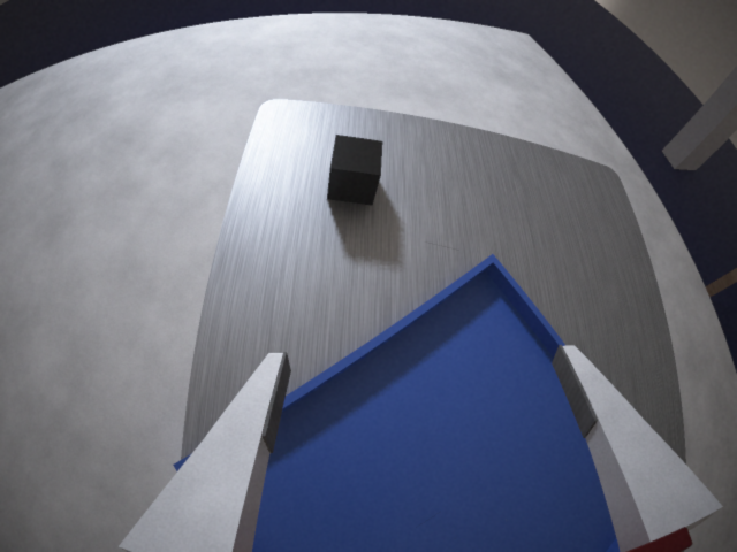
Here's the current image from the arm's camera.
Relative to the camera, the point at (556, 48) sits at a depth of one hundred ninety-one centimetres.
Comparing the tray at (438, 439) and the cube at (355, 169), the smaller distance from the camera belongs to the tray.
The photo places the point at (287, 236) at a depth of twenty-three centimetres.
